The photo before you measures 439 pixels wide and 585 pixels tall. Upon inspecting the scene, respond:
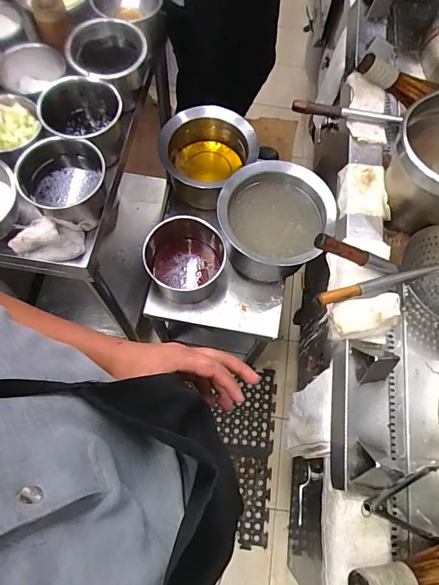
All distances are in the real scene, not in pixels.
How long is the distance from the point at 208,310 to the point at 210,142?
50.2 cm

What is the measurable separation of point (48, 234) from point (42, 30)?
0.491 m

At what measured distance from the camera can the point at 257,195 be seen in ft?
3.253

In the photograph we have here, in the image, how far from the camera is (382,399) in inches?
26.29

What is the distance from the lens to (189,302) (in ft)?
3.404

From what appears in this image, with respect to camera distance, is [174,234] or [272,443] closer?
[174,234]

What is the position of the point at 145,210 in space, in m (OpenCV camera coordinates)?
(-0.293, -0.324, 1.505)

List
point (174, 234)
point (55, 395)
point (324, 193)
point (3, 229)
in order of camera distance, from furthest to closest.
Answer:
1. point (174, 234)
2. point (324, 193)
3. point (3, 229)
4. point (55, 395)

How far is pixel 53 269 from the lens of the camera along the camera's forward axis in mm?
722

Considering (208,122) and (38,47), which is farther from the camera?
(208,122)

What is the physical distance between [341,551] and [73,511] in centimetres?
52.9

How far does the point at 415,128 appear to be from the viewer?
812 millimetres

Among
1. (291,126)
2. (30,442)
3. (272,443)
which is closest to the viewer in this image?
(30,442)

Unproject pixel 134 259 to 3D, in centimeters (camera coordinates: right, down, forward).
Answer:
(-31.8, -12.3, 142.1)

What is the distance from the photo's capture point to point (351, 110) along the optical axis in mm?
917

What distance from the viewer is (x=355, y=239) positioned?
0.812 m

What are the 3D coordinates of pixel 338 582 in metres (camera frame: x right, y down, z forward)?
(0.182, 0.445, 0.583)

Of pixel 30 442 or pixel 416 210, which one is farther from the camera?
pixel 416 210

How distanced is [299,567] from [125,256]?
121.2cm

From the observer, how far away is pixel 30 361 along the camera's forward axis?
27.7 centimetres

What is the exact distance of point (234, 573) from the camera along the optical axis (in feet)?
4.156

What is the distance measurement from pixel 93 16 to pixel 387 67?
680 millimetres

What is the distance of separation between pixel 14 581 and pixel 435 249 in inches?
35.34
